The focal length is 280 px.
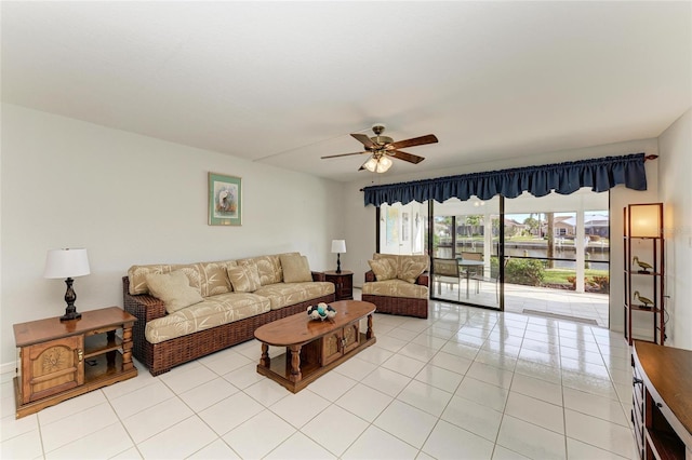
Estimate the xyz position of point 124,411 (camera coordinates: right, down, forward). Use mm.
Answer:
(-1607, 1324, 2020)

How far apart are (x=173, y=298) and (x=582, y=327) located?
5.12 metres

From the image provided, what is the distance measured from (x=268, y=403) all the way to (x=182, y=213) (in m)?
2.76

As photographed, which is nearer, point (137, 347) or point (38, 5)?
point (38, 5)

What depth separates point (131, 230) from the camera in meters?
3.28

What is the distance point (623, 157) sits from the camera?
3.51m

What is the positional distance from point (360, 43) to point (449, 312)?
402 centimetres

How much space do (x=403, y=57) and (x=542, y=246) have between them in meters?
6.04

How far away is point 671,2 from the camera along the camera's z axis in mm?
1386

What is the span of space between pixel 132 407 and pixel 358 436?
170 centimetres

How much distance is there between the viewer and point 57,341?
7.07 feet

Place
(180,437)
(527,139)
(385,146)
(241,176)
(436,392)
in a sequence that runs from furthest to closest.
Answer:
(241,176) → (527,139) → (385,146) → (436,392) → (180,437)

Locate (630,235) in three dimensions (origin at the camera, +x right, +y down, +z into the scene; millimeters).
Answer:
(3200, 67, 3121)

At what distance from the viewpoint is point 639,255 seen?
11.4ft

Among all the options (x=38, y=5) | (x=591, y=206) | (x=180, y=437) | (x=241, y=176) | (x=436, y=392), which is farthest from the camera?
(x=591, y=206)

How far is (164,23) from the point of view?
154 cm

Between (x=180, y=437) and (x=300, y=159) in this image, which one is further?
(x=300, y=159)

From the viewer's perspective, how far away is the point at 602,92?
90.4 inches

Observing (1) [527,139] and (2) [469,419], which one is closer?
(2) [469,419]

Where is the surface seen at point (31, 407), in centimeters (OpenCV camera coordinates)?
(-226, 128, 200)

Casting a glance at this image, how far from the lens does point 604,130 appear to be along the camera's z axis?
316 cm

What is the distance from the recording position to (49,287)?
2750 millimetres

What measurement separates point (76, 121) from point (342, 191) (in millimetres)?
4500
